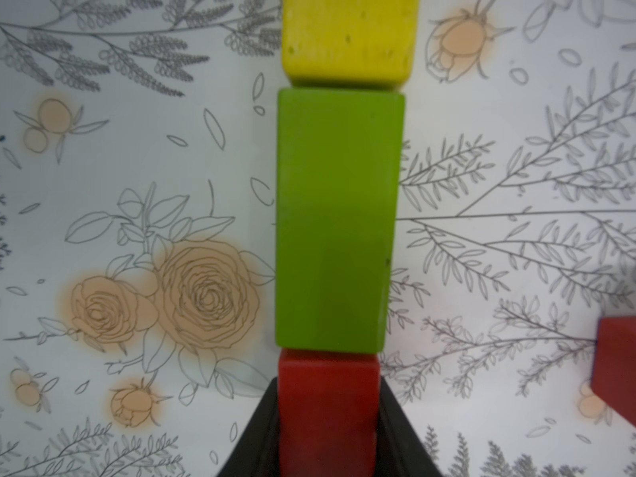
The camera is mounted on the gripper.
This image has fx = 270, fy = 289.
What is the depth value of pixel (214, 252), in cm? 9.9cm.
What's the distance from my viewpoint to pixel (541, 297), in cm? 9.5cm.
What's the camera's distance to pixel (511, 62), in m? 0.082m.
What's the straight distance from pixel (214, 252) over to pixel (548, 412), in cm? 14.1cm.
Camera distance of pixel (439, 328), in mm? 100mm.
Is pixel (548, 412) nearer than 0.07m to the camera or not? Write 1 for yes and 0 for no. 0
